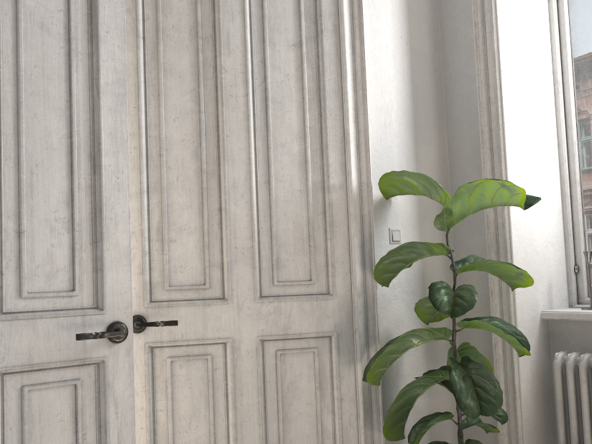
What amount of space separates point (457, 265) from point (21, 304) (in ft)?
5.93

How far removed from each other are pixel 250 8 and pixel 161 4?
1.35 ft

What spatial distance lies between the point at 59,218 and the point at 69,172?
168 millimetres

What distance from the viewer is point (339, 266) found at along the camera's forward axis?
2980mm

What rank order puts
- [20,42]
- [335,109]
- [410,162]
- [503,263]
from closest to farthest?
1. [20,42]
2. [503,263]
3. [335,109]
4. [410,162]

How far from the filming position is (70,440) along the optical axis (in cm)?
219

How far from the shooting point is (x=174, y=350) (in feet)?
9.15

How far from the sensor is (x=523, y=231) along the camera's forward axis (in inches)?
126

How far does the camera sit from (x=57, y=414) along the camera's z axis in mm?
2172

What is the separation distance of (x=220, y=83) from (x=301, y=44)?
1.46 feet

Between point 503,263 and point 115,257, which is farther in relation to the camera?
point 503,263

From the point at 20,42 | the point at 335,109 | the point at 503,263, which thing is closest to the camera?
the point at 20,42

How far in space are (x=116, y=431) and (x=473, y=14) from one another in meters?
2.60

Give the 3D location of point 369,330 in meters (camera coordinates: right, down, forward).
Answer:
(0.35, 0.51, 2.99)

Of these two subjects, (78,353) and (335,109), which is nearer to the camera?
(78,353)

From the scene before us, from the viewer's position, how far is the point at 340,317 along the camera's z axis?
9.70 feet

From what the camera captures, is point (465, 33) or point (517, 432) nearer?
point (517, 432)

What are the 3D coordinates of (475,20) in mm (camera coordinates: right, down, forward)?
(913, -1027, 3291)

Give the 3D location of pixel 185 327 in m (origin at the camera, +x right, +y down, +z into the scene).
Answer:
(-0.49, 0.47, 2.79)

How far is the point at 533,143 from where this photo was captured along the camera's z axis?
3315mm

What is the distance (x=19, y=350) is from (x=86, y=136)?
31.2 inches

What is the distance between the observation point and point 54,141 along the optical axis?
7.42 feet

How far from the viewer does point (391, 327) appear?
3097 millimetres
